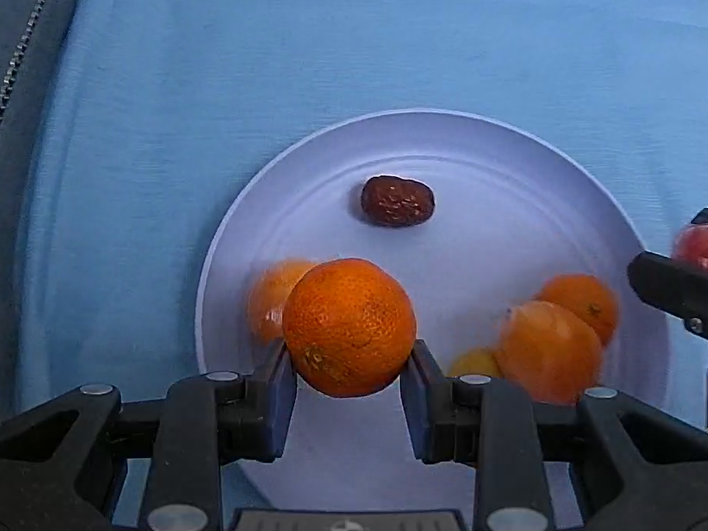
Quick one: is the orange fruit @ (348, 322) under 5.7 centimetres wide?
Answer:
Yes.
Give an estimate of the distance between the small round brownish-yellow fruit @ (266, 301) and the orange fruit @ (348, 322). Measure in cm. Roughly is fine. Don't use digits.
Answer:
Eight centimetres.
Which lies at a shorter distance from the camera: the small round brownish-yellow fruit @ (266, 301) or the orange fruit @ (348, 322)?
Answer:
The orange fruit.
